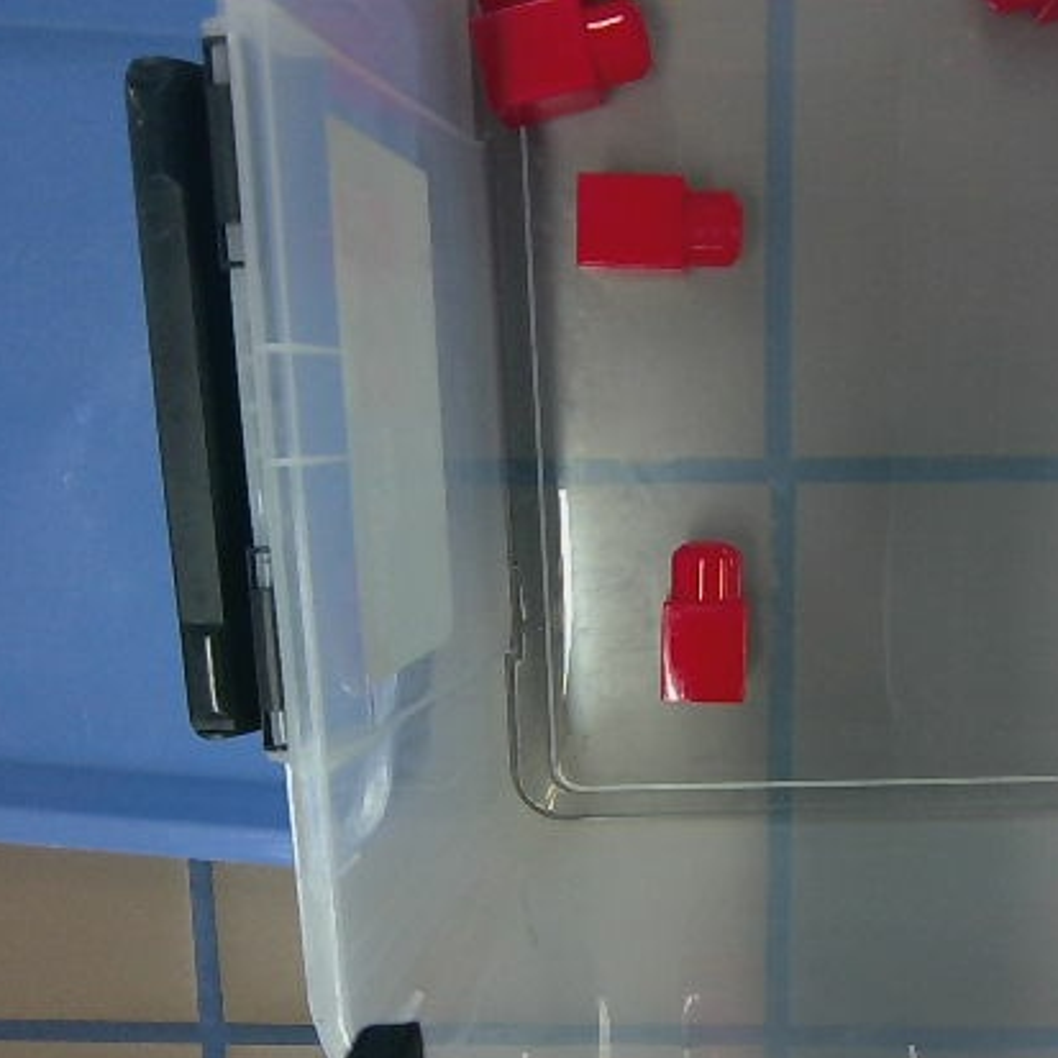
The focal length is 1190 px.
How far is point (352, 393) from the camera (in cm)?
31.9
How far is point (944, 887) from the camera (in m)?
0.485
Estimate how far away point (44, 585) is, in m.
0.475
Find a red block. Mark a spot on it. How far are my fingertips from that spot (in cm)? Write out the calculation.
Where the fingertips would meet: pixel (780, 1043), depth ≈ 16.0 cm
Red block: pixel (708, 613), depth ≈ 43.0 cm
Forward = object depth - fingertip depth = 43.0 - 16.0 = 27.0 cm
Right of the fingertips ≈ -0.5 cm
Down from the fingertips ≈ -5.9 cm
Distance = sqrt(forward^2 + right^2 + down^2) = sqrt(27.0^2 + (-0.5)^2 + (-5.9)^2) = 27.6 cm
